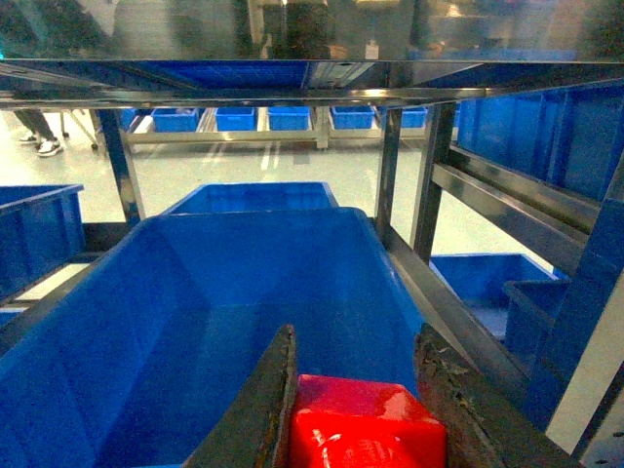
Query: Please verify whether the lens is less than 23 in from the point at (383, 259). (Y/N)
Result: Y
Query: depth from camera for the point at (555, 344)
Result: 321 mm or so.
